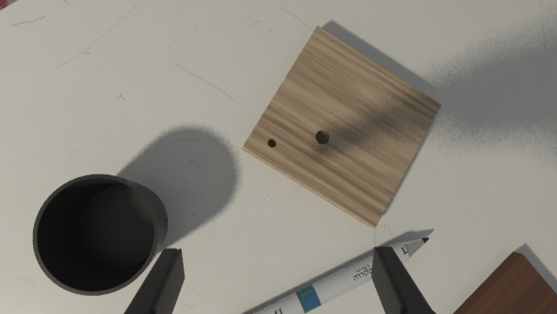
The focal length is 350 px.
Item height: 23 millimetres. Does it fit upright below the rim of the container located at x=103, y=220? Yes
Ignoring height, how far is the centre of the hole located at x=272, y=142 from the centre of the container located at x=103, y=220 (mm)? 93 millimetres
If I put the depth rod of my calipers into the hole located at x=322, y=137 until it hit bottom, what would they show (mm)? 10 millimetres
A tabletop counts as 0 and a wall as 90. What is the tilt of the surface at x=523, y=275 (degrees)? 0°
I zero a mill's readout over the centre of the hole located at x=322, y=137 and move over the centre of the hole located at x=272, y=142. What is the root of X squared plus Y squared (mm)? 29 millimetres
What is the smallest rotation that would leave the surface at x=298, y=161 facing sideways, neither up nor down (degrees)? 90°
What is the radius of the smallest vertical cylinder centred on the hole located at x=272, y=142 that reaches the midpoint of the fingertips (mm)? 51 millimetres
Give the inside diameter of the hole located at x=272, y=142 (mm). 5 millimetres
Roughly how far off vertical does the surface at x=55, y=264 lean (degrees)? 4°
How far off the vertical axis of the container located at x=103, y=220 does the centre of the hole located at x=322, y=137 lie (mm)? 121 millimetres
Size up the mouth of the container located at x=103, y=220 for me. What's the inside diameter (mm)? 50 millimetres
